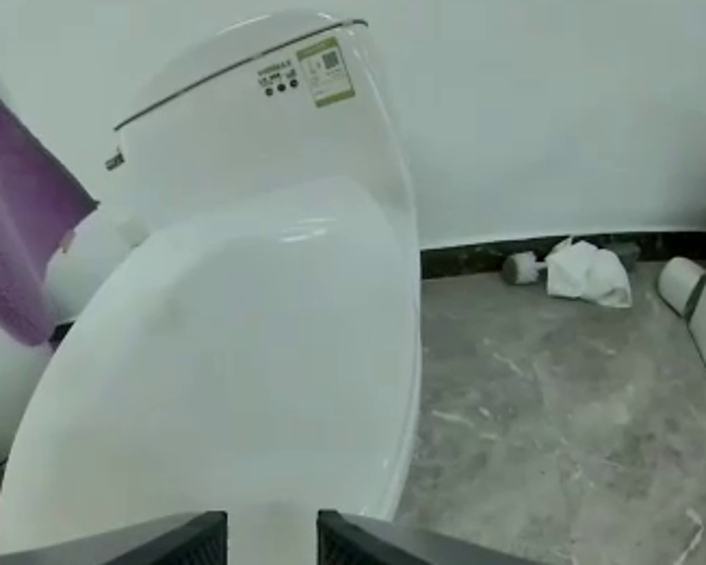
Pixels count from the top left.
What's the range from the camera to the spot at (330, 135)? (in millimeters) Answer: 396
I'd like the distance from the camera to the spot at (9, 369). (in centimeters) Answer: 66.4
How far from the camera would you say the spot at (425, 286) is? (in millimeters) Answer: 887
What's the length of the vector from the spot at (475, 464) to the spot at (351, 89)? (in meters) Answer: 0.575
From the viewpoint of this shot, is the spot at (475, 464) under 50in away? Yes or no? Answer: yes
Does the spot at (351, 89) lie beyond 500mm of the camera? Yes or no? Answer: no
